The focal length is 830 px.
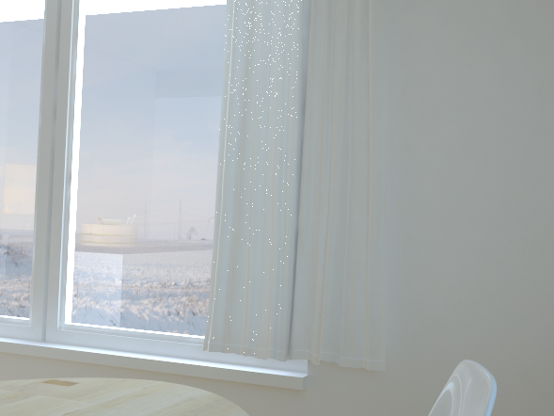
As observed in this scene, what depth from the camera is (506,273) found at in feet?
10.2

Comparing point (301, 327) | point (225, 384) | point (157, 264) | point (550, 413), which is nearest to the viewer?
point (550, 413)

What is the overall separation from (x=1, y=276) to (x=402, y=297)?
205 cm

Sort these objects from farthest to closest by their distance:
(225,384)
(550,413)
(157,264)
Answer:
(157,264)
(225,384)
(550,413)

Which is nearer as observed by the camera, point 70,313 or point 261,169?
point 261,169

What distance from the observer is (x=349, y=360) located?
323 cm

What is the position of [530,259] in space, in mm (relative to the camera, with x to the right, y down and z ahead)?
(922, 185, 3075)

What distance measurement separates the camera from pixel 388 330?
327 cm

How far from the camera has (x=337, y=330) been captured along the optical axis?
3243mm

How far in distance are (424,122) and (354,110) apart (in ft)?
0.91

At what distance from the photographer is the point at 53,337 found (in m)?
3.95

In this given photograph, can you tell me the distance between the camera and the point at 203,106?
3.71m

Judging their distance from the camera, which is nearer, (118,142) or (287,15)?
(287,15)

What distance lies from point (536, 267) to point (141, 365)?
1700mm

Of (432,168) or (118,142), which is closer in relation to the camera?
(432,168)

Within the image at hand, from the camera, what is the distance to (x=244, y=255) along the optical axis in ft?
11.2

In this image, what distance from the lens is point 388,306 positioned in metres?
3.27

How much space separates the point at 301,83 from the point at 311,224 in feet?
1.87

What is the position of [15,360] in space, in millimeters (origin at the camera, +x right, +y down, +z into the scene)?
(-1245, 726, 3961)

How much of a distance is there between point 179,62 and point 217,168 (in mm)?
573

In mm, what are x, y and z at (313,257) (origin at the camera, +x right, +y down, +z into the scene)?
(144, 194, 3311)

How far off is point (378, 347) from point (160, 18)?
1788 millimetres

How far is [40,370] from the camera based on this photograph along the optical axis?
390 cm
